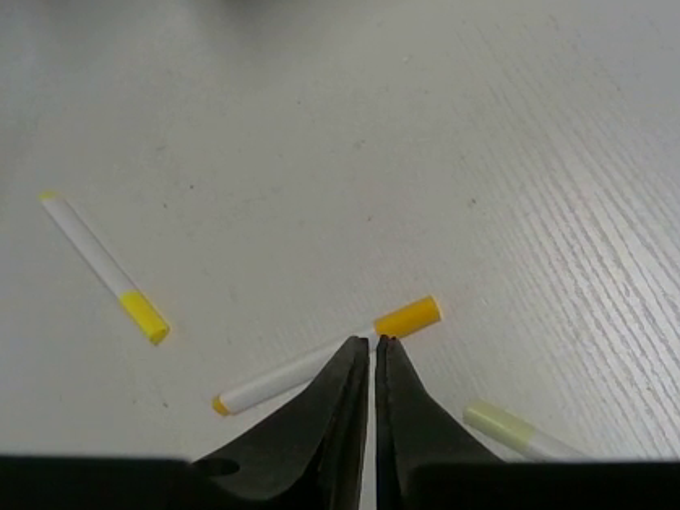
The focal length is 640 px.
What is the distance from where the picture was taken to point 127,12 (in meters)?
0.423

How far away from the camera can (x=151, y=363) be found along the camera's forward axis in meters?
0.351

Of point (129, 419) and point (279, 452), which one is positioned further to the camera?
point (129, 419)

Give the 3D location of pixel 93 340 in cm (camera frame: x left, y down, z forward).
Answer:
(13.8, 4.8, 36.8)

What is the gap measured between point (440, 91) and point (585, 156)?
83mm

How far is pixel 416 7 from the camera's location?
34.9cm

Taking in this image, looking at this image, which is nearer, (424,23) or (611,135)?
(611,135)

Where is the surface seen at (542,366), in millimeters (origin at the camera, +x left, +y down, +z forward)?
(-92, 50, 279)

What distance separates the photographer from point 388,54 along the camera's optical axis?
0.348 meters

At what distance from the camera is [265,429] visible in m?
0.092

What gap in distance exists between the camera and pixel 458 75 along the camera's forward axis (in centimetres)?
33.0

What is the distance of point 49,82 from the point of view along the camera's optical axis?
1.413 ft

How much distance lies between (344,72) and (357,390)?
0.275 m

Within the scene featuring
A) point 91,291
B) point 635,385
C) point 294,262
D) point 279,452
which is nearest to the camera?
point 279,452

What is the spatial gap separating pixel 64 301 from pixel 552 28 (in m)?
0.309

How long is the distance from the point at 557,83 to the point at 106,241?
265mm

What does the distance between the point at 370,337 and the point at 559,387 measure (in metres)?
0.092

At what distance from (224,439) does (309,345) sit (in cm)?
6.5

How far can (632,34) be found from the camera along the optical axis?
30.3cm

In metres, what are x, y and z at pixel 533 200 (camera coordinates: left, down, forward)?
(-0.093, -0.026, 0.300)

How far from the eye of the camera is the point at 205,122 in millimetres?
379

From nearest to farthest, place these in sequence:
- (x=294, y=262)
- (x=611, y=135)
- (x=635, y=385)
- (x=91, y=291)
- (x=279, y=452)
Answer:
(x=279, y=452)
(x=635, y=385)
(x=611, y=135)
(x=294, y=262)
(x=91, y=291)

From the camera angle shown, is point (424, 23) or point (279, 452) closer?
point (279, 452)
